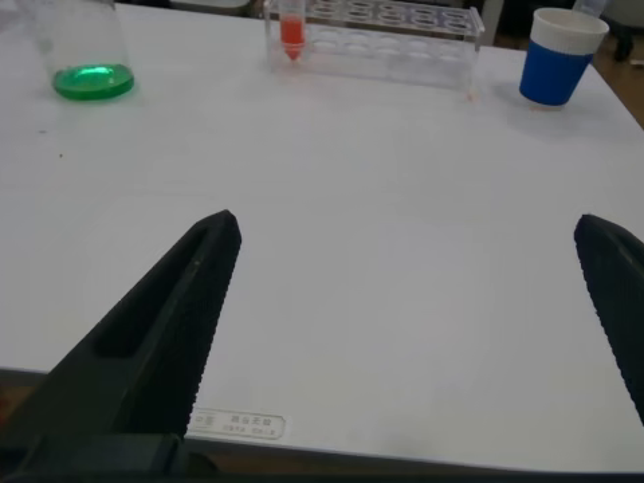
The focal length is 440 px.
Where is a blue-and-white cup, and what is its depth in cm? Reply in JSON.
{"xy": [568, 32], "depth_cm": 43.8}
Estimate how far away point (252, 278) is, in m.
0.280
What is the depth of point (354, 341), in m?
0.255
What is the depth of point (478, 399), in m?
0.236
